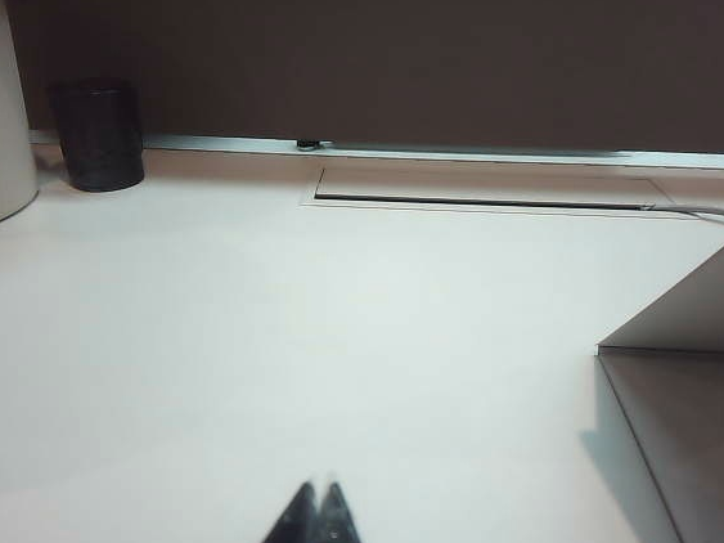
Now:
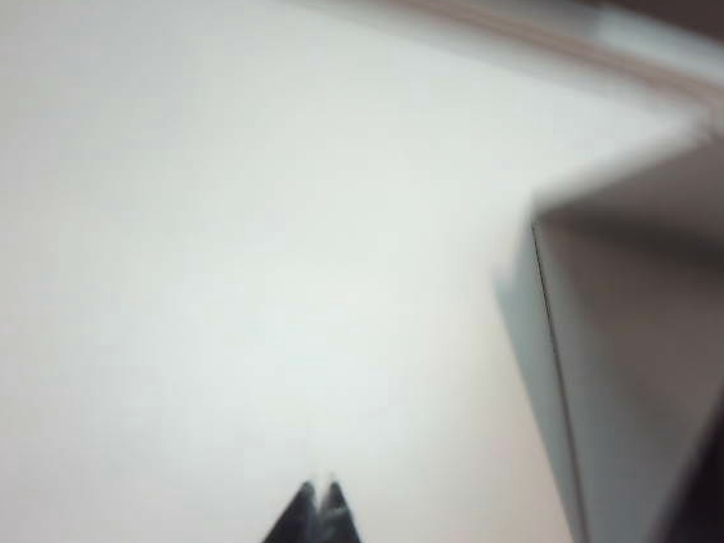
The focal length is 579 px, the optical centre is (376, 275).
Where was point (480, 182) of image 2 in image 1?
[548, 350]
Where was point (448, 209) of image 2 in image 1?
[523, 383]
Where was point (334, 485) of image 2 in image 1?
moved
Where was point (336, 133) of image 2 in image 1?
[407, 336]
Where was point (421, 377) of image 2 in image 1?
out of view
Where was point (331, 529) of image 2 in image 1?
on the gripper
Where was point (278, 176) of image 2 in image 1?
[365, 388]
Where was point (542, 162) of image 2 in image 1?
[603, 318]
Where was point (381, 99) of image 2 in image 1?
[441, 296]
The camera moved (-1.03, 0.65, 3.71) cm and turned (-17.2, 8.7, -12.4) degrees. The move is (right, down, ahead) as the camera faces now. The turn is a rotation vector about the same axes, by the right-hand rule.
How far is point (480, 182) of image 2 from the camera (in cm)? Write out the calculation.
In image 1: (548, 350)
Lens distortion: small
Corrected for the turn = (548, 350) rotated by (17.2, -8.7, 12.4) degrees = (455, 201)
Shift in x = 455 - 480 = -25 px
Pixels from centre = 455 - 376 = 79 px
Depth = (focal length * move right - pixels from centre * move ahead) / shift = (579 * (-1.03) - 79 * 3.71) / (-25) = (-596.37 - 293.09) / (-25) = -889.46 / (-25) = 35.6 cm
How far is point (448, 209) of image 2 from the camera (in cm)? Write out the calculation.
In image 1: (523, 383)
Lens distortion: small
Corrected for the turn = (523, 383) rotated by (17.2, -8.7, 12.4) degrees = (424, 227)
Shift in x = 424 - 448 = -24 px
Pixels from centre = 424 - 376 = 48 px
Depth = (focal length * move right - pixels from centre * move ahead) / shift = (579 * (-1.03) - 48 * 3.71) / (-24) = (-596.37 - 178.08) / (-24) = -774.45 / (-24) = 32.3 cm
